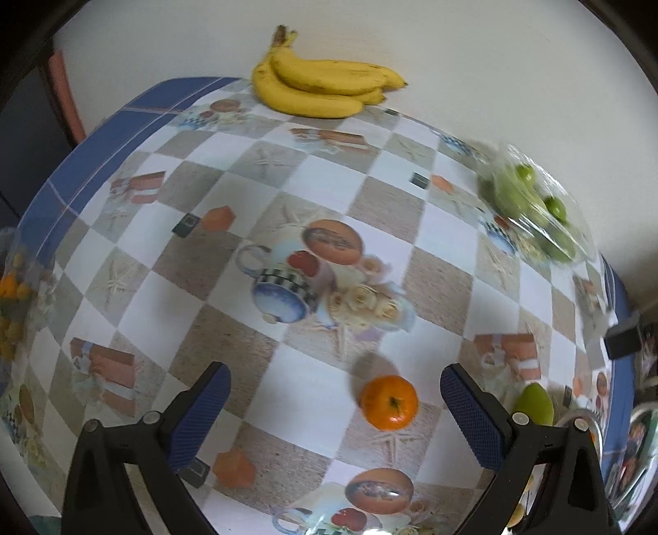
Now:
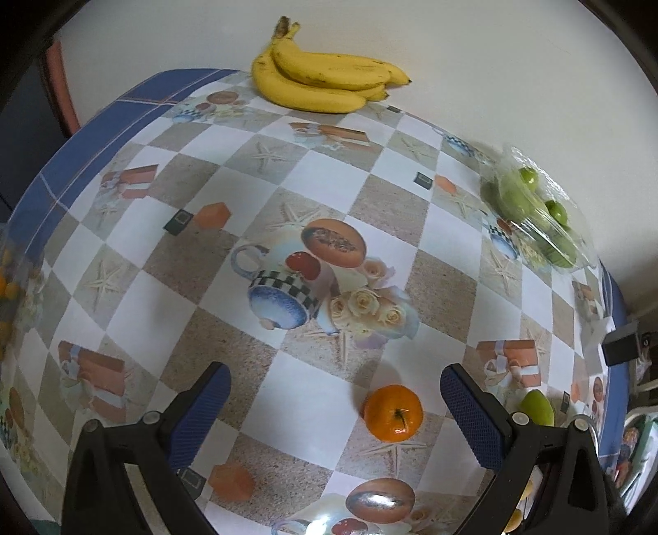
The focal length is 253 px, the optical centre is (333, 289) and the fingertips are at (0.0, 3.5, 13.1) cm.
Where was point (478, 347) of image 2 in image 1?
[475, 340]
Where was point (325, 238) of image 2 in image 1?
[324, 238]
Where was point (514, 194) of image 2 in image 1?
[510, 191]
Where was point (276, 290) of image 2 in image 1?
[278, 287]
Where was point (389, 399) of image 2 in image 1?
[385, 388]
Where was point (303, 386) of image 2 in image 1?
[303, 377]
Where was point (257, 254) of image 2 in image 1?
[260, 254]
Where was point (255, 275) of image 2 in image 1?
[258, 273]
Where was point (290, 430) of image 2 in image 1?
[290, 419]
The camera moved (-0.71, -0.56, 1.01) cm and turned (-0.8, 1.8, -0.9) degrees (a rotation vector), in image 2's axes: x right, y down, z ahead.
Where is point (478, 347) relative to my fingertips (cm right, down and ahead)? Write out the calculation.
Same point in image 1: (475, 340)
Lens distortion: too large to triangulate
Estimated depth ~ 18.3 cm
Right of the camera ~ 12.0 cm
Down from the camera ~ 4.8 cm
From the fingertips = (right, down, depth) - fingertips = (12.0, 4.8, 18.3) - (0.0, 3.5, 13.1) = (12.0, 1.3, 5.2) cm
If I closed now, would that point be between the fingertips? no
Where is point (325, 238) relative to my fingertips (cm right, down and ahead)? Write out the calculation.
Same point in image 1: (324, 238)
Lens distortion: small
Corrected for the turn = (324, 238) rotated by (0.8, -1.8, 0.9) degrees = (317, 234)
Disparity in x = 317 - 325 = -8 px, too small to triangulate
Estimated depth ~ 19.5 cm
Right of the camera = (x - centre x) * depth / focal length = (325 - 333) * 19.5 / 253 = -0.6 cm
Down from the camera = (y - centre y) * depth / focal length = (238 - 289) * 19.5 / 253 = -3.9 cm
From the fingertips = (right, down, depth) - fingertips = (-0.6, -3.9, 19.5) - (0.0, 3.5, 13.1) = (-0.6, -7.4, 6.4) cm
If I closed now, would that point be between the fingertips? no
